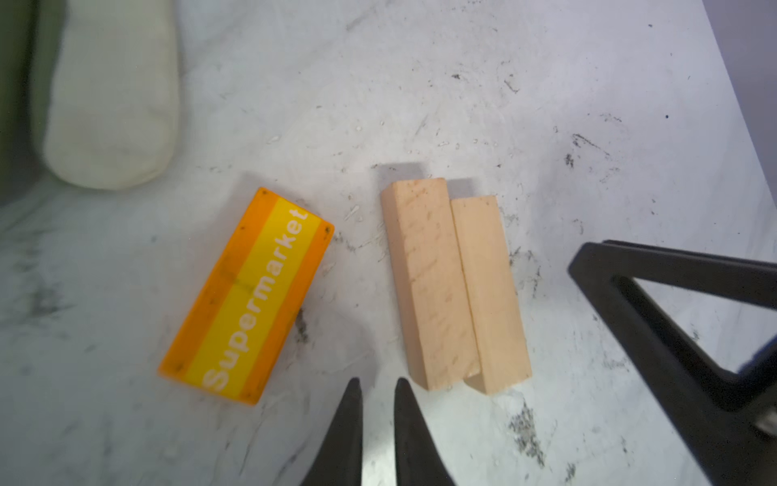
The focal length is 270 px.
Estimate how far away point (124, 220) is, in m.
0.088
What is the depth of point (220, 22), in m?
0.106
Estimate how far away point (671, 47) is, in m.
0.227
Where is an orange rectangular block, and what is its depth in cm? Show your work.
Location: (225, 350)
Opposite edges: (208, 278), (292, 323)
Size in the image = √((292 - 208)² + (323 - 278)²) = 95 px
Actual size ≈ 2.8 cm
Distance from the camera = focal length · actual size / size in the image = 270 · 2.8 / 95 = 8.0 cm
